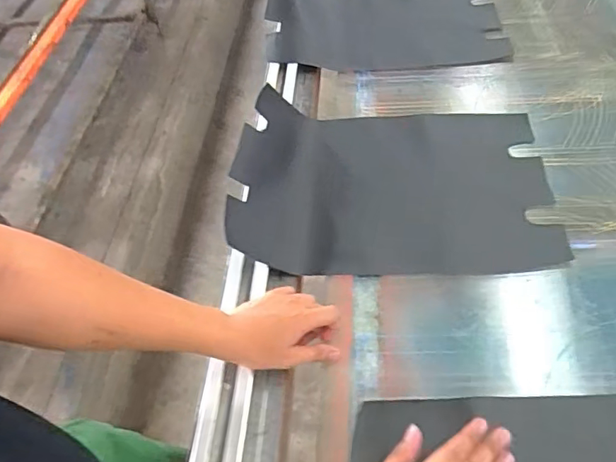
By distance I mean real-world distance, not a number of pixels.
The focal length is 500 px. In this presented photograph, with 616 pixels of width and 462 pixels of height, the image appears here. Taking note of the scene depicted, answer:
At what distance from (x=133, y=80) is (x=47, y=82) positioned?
321 mm

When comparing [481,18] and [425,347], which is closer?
[425,347]

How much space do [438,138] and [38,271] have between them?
580 mm

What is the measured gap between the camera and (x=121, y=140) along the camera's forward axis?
1930mm

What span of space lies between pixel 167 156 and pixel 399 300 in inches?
57.30

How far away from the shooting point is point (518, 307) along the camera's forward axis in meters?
0.623

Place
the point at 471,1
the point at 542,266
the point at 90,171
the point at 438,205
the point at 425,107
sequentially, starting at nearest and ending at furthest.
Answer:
1. the point at 542,266
2. the point at 438,205
3. the point at 425,107
4. the point at 471,1
5. the point at 90,171

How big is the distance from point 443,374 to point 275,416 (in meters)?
0.196

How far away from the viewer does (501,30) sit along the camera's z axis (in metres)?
0.916

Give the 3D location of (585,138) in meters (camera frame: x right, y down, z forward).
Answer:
(0.443, -0.148, 0.746)

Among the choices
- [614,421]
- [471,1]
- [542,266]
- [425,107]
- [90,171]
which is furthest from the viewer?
[90,171]

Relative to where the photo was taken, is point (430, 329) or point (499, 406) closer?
point (499, 406)

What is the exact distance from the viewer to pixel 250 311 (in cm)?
60.5

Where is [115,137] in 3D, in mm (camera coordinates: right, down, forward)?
(-703, -356, 1932)

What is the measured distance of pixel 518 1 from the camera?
0.953 metres

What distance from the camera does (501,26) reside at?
92.2 cm

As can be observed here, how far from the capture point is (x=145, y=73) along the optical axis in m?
2.049

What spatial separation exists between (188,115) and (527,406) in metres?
1.698

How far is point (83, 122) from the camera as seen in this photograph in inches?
76.74

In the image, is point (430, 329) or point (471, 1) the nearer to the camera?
point (430, 329)

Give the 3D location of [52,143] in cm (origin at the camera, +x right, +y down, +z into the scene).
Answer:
(-91.6, -33.0, 192.0)

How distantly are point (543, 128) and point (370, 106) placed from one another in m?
0.305

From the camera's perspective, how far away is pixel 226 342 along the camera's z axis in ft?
1.812
